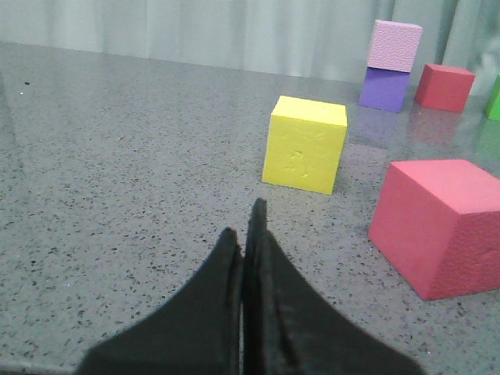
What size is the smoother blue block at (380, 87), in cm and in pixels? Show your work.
Actual size ≈ 6.0 cm
Endpoints: (363, 84), (405, 93)
Apparent size = sqrt((405 - 363)^2 + (93 - 84)^2) = 43 px
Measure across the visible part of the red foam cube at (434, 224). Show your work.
Actual size ≈ 8.6 cm
Endpoints: (434, 160), (434, 298)
Apparent size = 298 - 160 = 138 px
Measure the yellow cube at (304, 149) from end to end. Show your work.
Actual size ≈ 7.9 cm
Endpoints: (298, 187), (312, 101)
Apparent size = sqrt((312 - 298)^2 + (187 - 101)^2) = 87 px
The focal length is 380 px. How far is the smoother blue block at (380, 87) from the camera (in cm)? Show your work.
Depth = focal length * actual size / apparent size = 380 * 6.0 / 43 = 53.0 cm
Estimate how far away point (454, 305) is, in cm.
22.0
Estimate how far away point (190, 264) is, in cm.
22.6
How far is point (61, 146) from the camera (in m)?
0.351
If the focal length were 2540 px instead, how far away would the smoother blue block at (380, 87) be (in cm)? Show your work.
Depth = focal length * actual size / apparent size = 2540 * 6.0 / 43 = 354.4 cm
